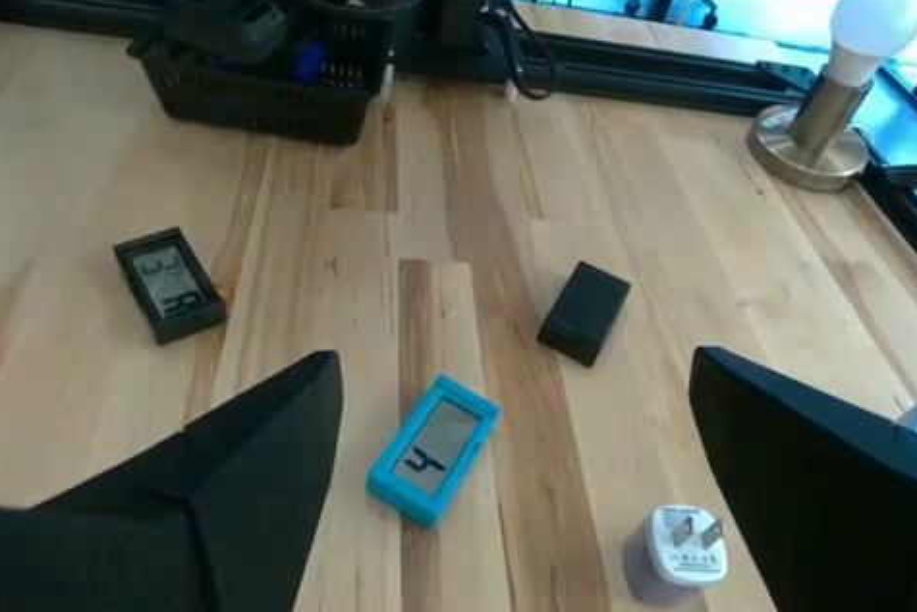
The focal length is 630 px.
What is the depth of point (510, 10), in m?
0.53
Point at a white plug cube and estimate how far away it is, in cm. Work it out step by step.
Pixel: (674, 547)
Endpoints: (624, 555), (726, 555)
Span in the image = 726 - 624 = 102 px
True span ≈ 4.3 cm
Depth = focal length · true span / span in the image = 630 · 4.3 / 102 = 26.6 cm
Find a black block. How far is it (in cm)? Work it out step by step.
Pixel: (583, 313)
Endpoints: (558, 299), (610, 325)
Span in the image = √((610 - 558)² + (325 - 299)²) = 58 px
True span ≈ 3.2 cm
Depth = focal length · true span / span in the image = 630 · 3.2 / 58 = 34.8 cm
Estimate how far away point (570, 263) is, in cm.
40.6
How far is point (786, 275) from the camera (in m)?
0.44
